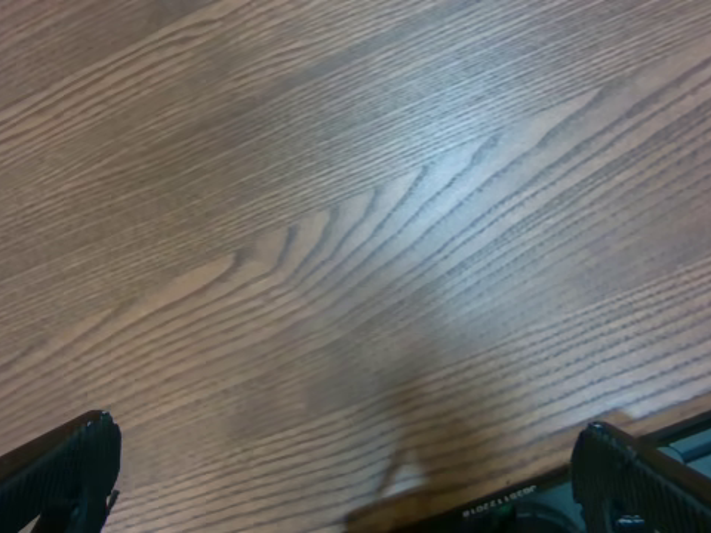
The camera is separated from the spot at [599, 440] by 8.7 centimetres.
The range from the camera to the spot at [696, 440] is 28.3 centimetres.
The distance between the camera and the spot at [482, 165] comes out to 30.2 centimetres.
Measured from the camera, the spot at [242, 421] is 31.6 centimetres away.
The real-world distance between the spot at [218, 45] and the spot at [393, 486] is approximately 31.1 centimetres.
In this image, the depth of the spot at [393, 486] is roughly 30.6 centimetres.
